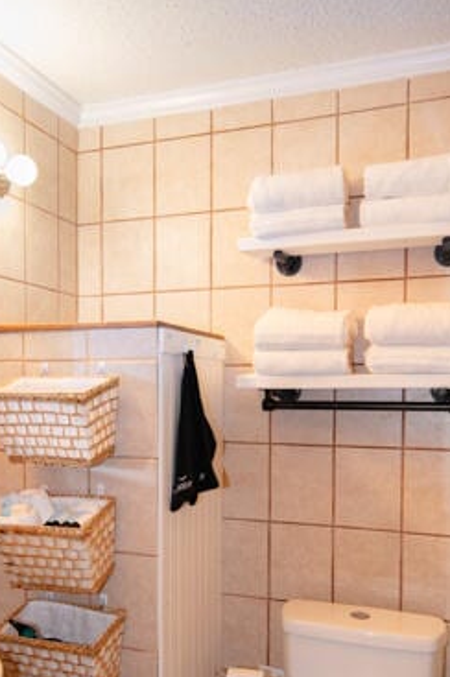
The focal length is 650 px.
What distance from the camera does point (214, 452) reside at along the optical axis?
6.27ft

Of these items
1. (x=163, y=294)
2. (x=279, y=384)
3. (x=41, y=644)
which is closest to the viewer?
(x=41, y=644)

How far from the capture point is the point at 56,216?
2308 mm

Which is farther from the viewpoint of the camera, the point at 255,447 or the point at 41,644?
the point at 255,447

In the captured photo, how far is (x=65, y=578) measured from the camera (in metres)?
1.56

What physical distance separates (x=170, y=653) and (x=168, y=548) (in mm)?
299

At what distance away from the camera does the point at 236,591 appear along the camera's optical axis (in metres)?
2.15

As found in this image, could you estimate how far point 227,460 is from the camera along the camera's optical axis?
2199 millimetres

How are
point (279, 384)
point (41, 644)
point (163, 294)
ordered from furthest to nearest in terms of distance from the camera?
point (163, 294) > point (279, 384) > point (41, 644)

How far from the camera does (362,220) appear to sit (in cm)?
194

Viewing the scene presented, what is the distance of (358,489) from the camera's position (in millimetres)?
2069

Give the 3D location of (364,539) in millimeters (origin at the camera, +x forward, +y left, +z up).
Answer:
(2046, -443, -641)

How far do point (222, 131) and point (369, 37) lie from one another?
0.53 meters

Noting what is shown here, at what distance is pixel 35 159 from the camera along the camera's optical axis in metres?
2.21

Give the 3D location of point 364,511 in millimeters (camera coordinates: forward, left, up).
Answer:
(2056, -442, -553)

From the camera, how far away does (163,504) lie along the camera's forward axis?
1.69 meters

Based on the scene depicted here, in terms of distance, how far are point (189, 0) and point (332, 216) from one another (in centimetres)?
67

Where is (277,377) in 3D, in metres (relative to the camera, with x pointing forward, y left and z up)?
(1.93, -0.15, -0.12)

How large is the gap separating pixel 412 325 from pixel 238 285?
0.64 metres

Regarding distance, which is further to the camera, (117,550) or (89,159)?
(89,159)

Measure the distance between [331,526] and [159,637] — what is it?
2.27ft

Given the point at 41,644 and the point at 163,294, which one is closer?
the point at 41,644

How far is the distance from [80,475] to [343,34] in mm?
1457
